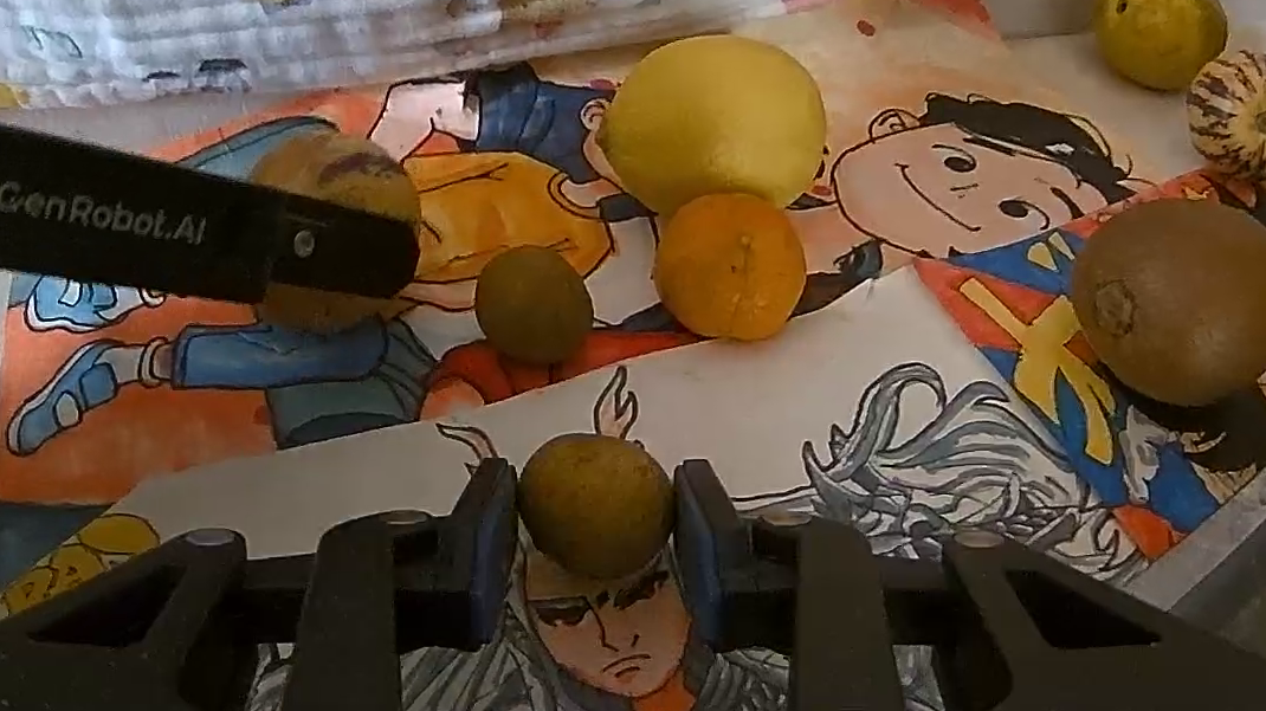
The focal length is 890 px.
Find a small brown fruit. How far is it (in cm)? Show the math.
Pixel: (533, 304)
Edge pixels: (488, 262), (578, 352)
Apparent size = sqrt((578 - 488)**2 + (352 - 262)**2) = 127 px
True size ~ 3.1 cm
Distance = focal length * true size / apparent size = 890 * 3.1 / 127 = 21.7 cm
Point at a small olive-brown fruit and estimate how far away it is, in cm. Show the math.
Pixel: (594, 502)
Edge pixels: (551, 561), (642, 447)
Apparent size = sqrt((642 - 551)**2 + (561 - 447)**2) = 146 px
True size ~ 2.3 cm
Distance = focal length * true size / apparent size = 890 * 2.3 / 146 = 14.0 cm
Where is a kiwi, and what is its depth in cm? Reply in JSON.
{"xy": [1183, 301], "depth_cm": 17.7}
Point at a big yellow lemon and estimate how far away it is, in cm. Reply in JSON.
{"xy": [710, 139], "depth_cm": 22.8}
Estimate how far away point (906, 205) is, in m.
0.27
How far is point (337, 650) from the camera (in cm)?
6.8
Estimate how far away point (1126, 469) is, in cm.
18.0
